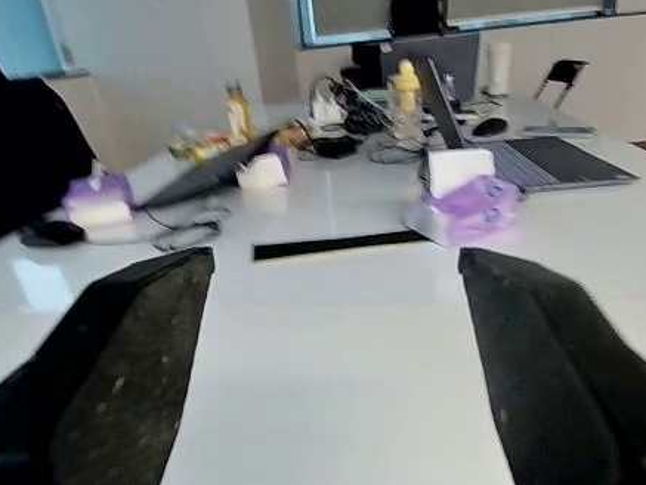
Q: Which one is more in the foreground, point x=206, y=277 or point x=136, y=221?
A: Between point x=206, y=277 and point x=136, y=221, the one closer to the camera is point x=206, y=277.
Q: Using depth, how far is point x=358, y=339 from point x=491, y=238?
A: A string stretched from point x=358, y=339 to point x=491, y=238 would measure 26.0 cm.
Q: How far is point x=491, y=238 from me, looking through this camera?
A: The z-distance from the camera to point x=491, y=238 is 57.2 cm.
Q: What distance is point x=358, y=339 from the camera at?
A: Point x=358, y=339 appears at a camera distance of 41.9 cm.
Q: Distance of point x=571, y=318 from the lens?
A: In camera coordinates, point x=571, y=318 has a depth of 6.2 cm.
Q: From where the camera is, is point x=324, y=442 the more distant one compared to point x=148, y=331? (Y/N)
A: Y
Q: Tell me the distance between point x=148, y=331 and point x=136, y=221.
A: Point x=136, y=221 lies at a distance from point x=148, y=331 of about 77.1 cm.
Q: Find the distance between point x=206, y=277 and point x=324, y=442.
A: As the crow flies, point x=206, y=277 to point x=324, y=442 is 25.7 cm.
